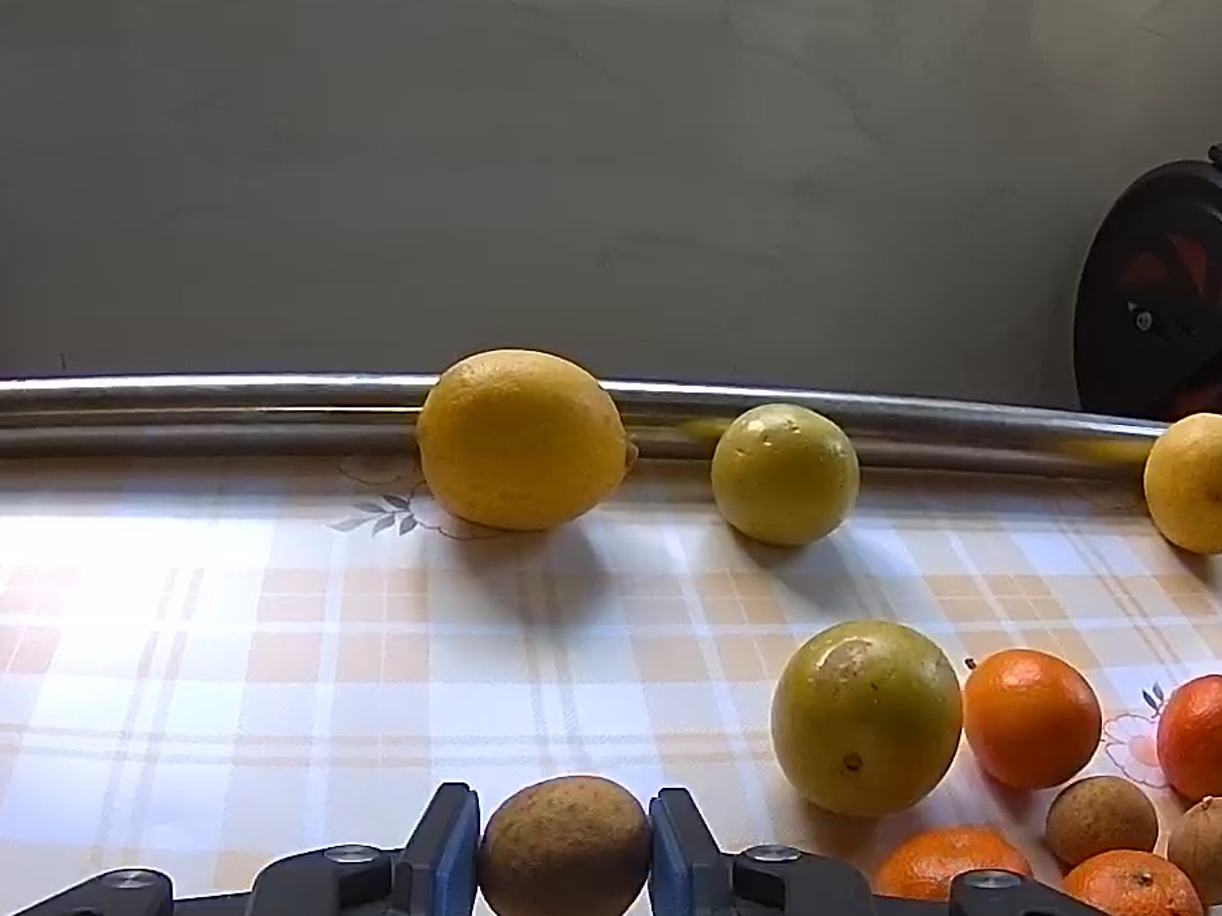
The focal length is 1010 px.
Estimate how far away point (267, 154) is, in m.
1.194
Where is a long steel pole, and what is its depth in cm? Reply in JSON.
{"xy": [38, 416], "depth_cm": 32.1}
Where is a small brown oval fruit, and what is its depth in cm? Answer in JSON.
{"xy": [564, 857], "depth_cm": 13.0}
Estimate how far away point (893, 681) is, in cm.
21.5
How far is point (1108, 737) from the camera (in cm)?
26.7
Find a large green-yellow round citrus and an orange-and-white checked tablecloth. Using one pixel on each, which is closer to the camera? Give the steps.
Large green-yellow round citrus: pixel (867, 719), depth: about 21.5 cm
Orange-and-white checked tablecloth: pixel (38, 685), depth: about 24.4 cm
Comparison: 21.5 < 24.4
Closer to the camera: large green-yellow round citrus
